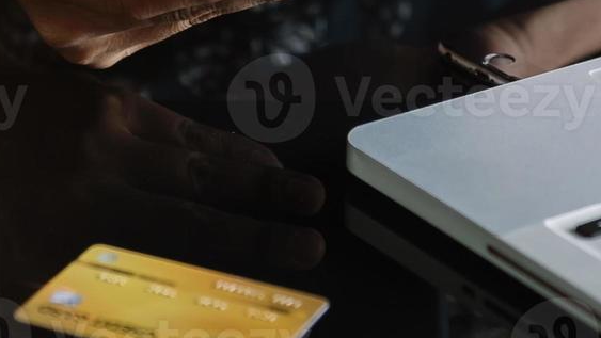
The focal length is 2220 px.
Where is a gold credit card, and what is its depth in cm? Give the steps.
Position in the image: (175, 312)
Edges: (37, 290), (310, 327)
Span in pixels = √((310 − 37)² + (327 − 290)²) = 275 px
Physical span ≈ 8.7 cm
Distance = focal length × physical span / span in pixels = 2220 × 8.7 / 275 = 70.2 cm
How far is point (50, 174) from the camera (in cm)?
79.0
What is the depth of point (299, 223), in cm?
75.7
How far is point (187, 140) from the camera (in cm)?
82.2
